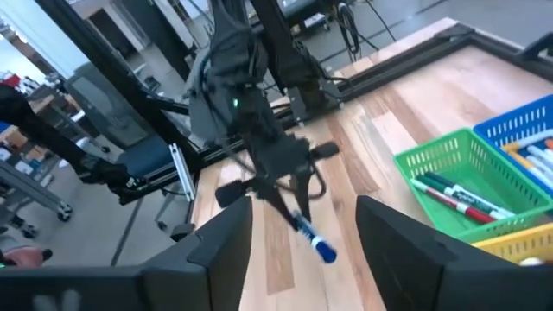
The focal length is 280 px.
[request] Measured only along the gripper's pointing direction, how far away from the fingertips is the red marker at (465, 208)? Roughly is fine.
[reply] 22 centimetres from the fingertips.
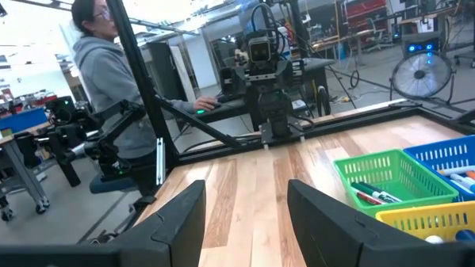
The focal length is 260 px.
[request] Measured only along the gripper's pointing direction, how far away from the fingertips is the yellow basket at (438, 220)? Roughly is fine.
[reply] 15 centimetres from the fingertips.
